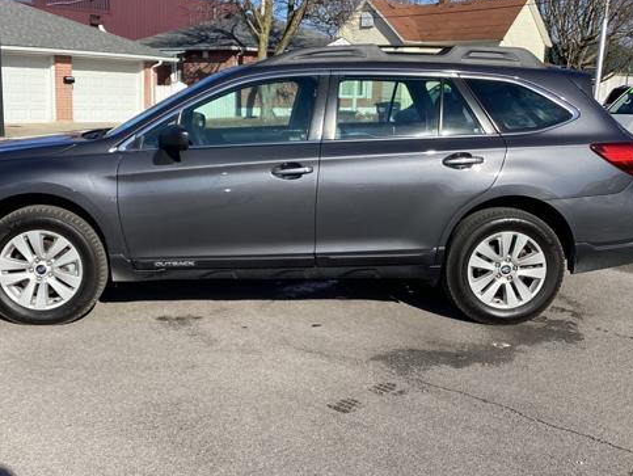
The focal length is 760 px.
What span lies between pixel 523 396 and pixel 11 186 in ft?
11.1

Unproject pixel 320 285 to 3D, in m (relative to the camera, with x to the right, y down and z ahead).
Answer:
(0.03, 0.39, 6.28)

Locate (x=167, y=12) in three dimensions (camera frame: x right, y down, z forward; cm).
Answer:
(-918, -1386, 4621)

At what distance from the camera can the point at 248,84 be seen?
512cm

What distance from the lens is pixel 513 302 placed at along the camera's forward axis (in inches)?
209

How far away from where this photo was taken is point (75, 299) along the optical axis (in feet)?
16.4

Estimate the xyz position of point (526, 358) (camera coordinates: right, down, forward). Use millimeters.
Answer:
(1292, 743, 4775)

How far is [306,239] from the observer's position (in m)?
5.07

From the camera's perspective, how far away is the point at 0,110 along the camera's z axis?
20.0 meters

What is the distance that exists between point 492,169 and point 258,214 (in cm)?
158

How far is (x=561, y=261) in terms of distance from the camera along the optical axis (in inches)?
208

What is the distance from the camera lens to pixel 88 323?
5132 millimetres

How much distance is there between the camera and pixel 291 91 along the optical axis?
522 centimetres

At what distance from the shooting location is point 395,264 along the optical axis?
520 cm

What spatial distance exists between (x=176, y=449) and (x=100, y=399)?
70cm

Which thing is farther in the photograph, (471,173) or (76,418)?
(471,173)

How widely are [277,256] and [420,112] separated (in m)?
1.40

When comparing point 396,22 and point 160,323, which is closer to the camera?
point 160,323

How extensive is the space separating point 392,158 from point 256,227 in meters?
1.01

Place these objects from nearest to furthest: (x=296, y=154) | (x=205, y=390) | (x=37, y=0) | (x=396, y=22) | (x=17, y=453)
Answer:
(x=17, y=453) → (x=205, y=390) → (x=296, y=154) → (x=396, y=22) → (x=37, y=0)

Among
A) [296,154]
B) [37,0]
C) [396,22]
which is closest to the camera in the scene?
[296,154]

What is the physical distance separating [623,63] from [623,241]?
41202mm

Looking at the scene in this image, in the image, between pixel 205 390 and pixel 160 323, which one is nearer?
pixel 205 390
